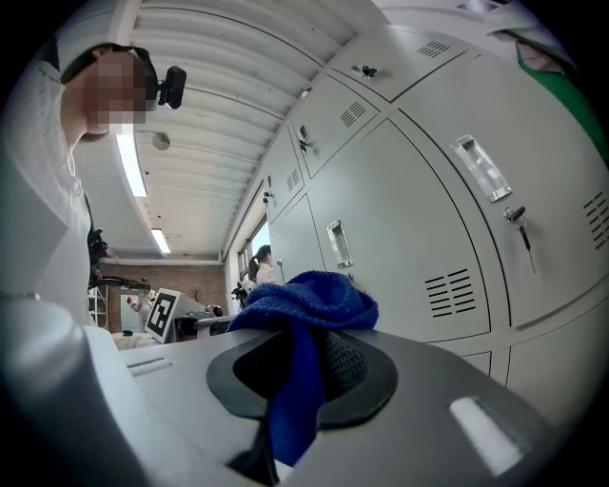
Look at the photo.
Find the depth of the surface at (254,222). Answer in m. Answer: The depth of the surface at (254,222) is 2.809 meters.
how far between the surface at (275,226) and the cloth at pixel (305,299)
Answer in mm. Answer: Measured point to point, the surface at (275,226) and the cloth at pixel (305,299) are 525 millimeters apart.
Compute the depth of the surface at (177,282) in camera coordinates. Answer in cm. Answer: Relative to the camera, the surface at (177,282) sits at a depth of 344.8 centimeters.
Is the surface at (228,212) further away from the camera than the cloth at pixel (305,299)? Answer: Yes.
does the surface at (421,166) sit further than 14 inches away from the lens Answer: No.
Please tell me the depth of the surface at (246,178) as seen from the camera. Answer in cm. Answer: Measured from the camera, the surface at (246,178) is 209.4 centimeters away.
